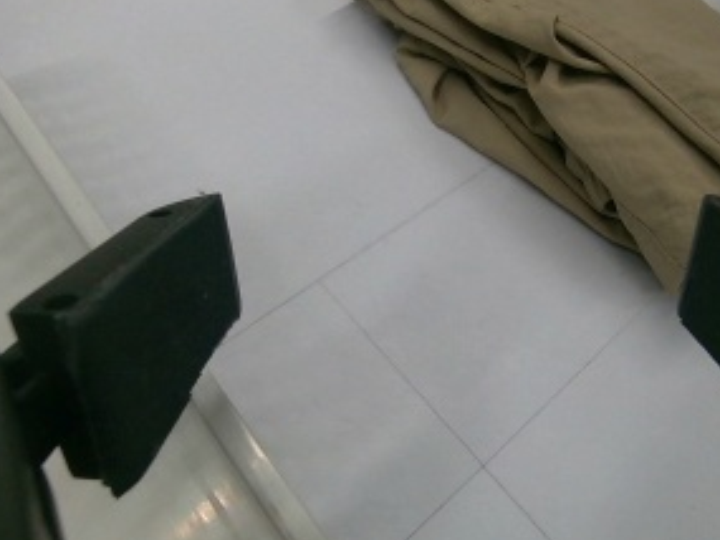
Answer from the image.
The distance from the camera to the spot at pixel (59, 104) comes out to 26.7 cm.
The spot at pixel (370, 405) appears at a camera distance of 18.9 cm.
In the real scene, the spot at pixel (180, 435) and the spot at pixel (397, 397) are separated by 7.2 cm, point to point.
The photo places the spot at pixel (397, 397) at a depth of 19.1 cm.
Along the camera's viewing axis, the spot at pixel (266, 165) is 24.8 cm out.
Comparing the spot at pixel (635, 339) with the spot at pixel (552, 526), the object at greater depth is the spot at pixel (635, 339).
